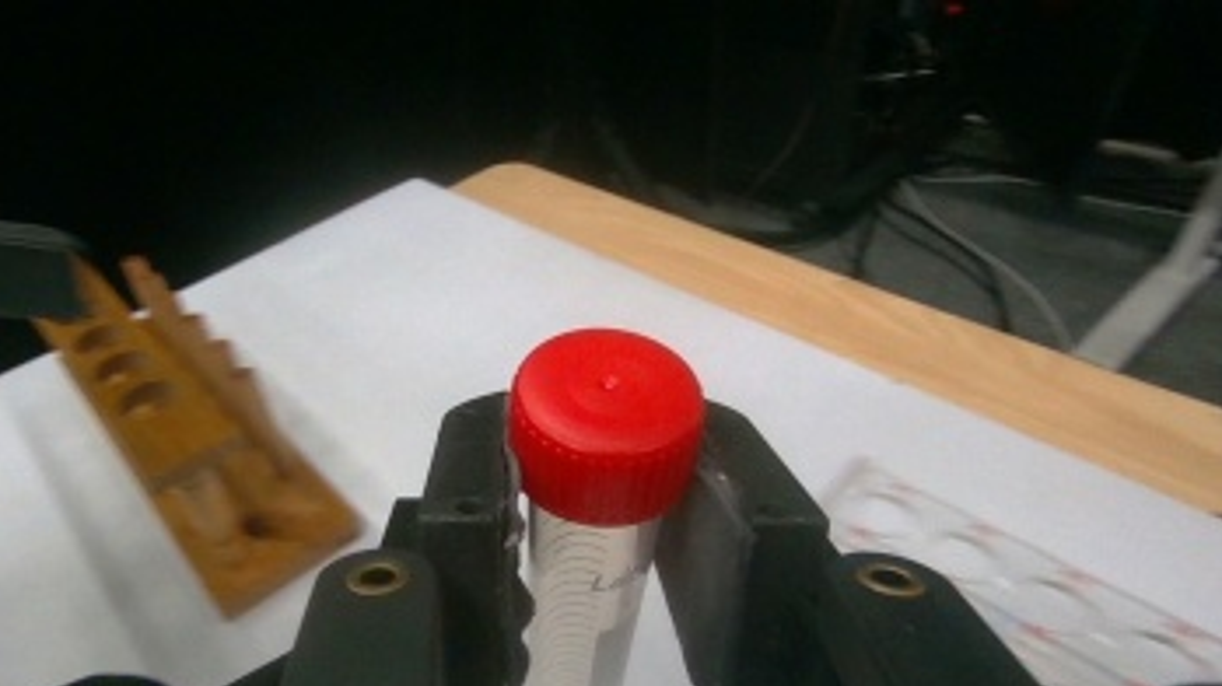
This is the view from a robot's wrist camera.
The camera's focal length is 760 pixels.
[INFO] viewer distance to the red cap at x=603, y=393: 0.080 m
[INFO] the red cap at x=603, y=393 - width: 0.020 m
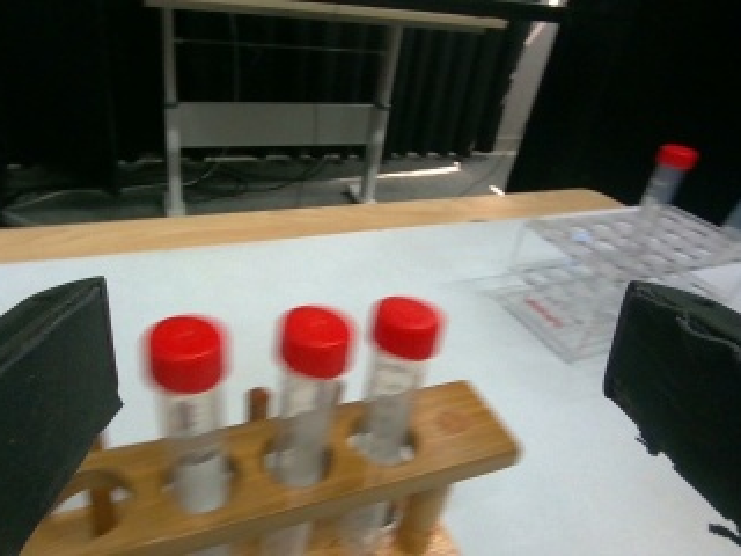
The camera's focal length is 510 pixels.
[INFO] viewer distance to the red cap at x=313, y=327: 0.135 m
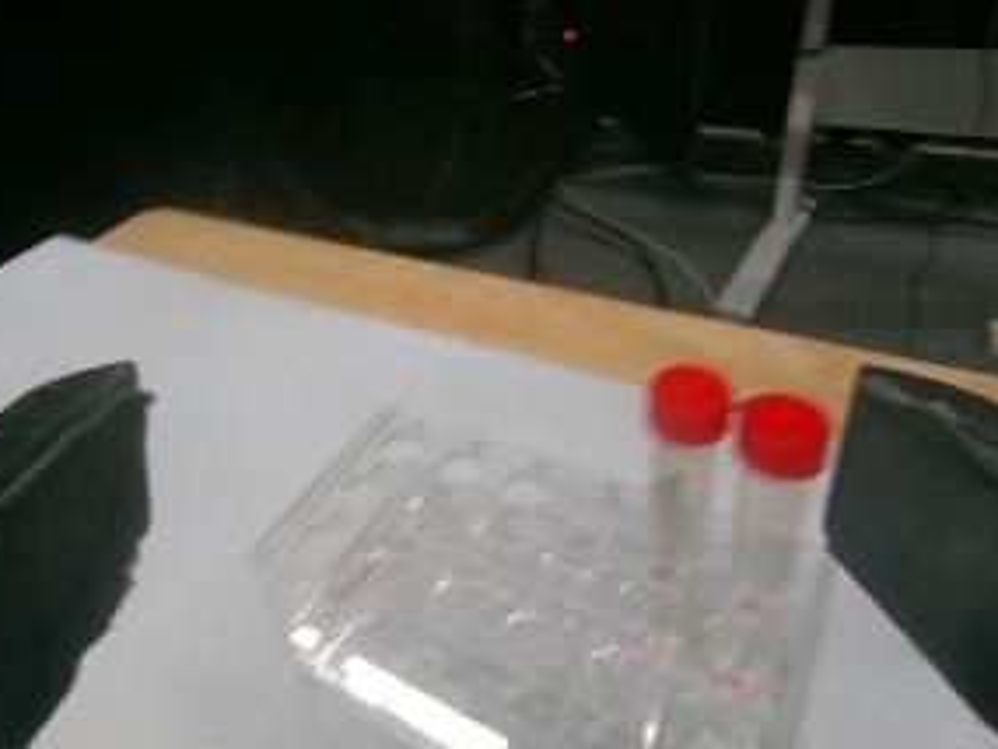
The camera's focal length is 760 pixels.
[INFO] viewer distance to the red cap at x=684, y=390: 0.189 m
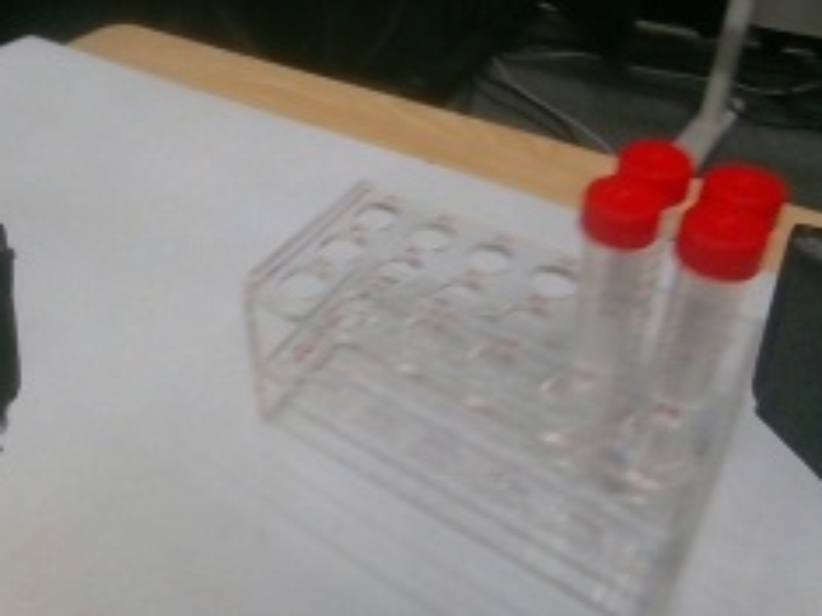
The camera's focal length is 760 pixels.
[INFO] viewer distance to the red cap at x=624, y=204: 0.201 m
